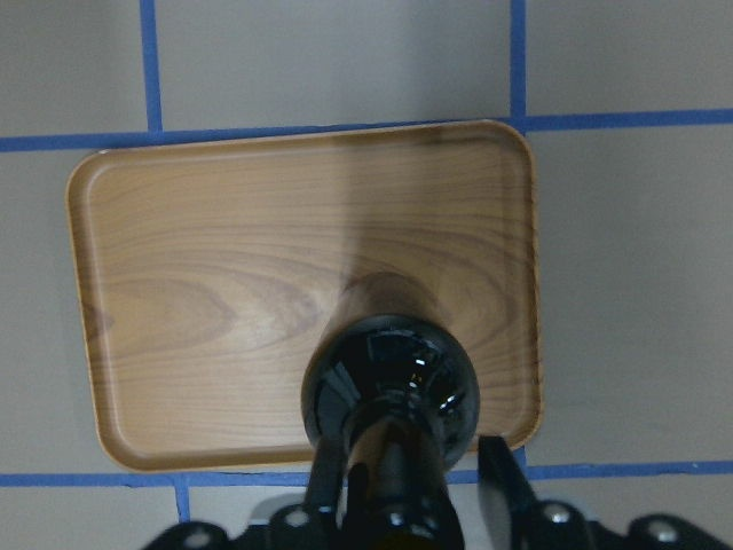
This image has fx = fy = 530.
Is the spot at pixel (71, 190) nearer to the camera than the spot at pixel (326, 418), or the other way round? Use a full sentence.
Checking the spot at pixel (326, 418) against the spot at pixel (71, 190), the one with less depth is the spot at pixel (326, 418).
Now find how far the spot at pixel (573, 148) is from the spot at pixel (13, 429). Use a full sentence.
The estimated distance from the spot at pixel (573, 148) to the spot at pixel (13, 429) is 44.3 cm.
Depth reading at the spot at pixel (517, 70)? Use a full sentence.
The depth at the spot at pixel (517, 70) is 34.6 cm.
Straight-line distance, the spot at pixel (280, 155) to the spot at pixel (646, 397)? Use a full sentence.
A straight line from the spot at pixel (280, 155) to the spot at pixel (646, 397) would be 30.3 cm long.
